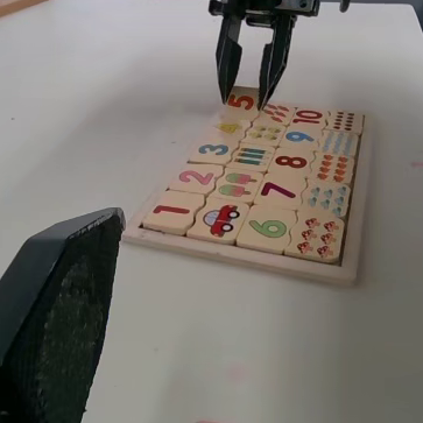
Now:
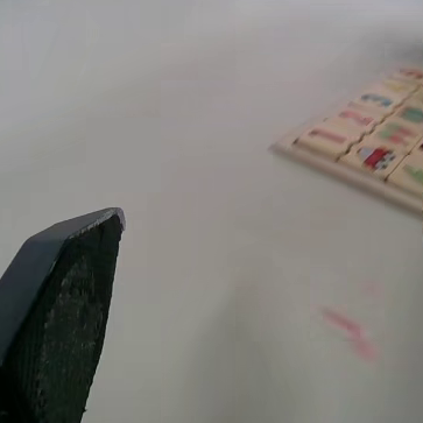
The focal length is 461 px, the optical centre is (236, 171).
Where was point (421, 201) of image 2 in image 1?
[270, 255]
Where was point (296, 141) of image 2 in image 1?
[142, 225]
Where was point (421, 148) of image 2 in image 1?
[262, 195]
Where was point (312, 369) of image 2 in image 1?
out of view
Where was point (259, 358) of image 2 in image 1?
out of view
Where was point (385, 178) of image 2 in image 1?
[234, 241]
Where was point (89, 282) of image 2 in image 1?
on the gripper
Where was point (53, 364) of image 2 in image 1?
on the gripper
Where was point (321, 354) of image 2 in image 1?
out of view
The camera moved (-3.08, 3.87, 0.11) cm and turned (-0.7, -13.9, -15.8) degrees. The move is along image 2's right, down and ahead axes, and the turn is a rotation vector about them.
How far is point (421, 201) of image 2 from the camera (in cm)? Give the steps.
Same point in image 1: (270, 255)
Lens distortion: small
Without the rotation = (270, 255) rotated by (0.7, 13.9, 15.8) degrees = (360, 275)
Shift in y = 275 − 201 = 74 px
Pixels from centre = 275 − 171 = 104 px
Depth = (focal length × move down − pixels from centre × move ahead) ÷ shift = (461 × 3.87 − 104 × 0.11) ÷ 74 = (1784.07 − 11.44) ÷ 74 = 1772.63 ÷ 74 = 24.0 cm
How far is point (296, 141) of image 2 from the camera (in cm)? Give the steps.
Same point in image 1: (142, 225)
Lens distortion: small
Without the rotation = (142, 225) rotated by (0.7, 13.9, 15.8) degrees = (244, 206)
Shift in y = 206 − 141 = 65 px
Pixels from centre = 206 − 171 = 35 px
Depth = (focal length × move down − pixels from centre × move ahead) ÷ shift = (461 × 3.87 − 35 × 0.11) ÷ 65 = (1784.07 − 3.85) ÷ 65 = 1780.22 ÷ 65 = 27.4 cm
